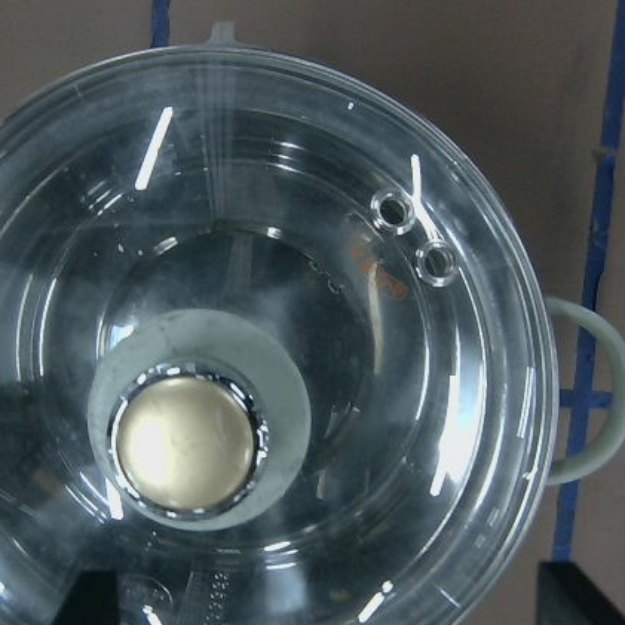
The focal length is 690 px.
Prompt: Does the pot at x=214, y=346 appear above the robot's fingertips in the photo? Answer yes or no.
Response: Yes.

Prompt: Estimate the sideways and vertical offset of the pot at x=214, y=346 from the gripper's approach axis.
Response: 2.8cm left, then 4.9cm up.

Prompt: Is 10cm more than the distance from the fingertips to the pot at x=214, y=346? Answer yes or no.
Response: Yes.

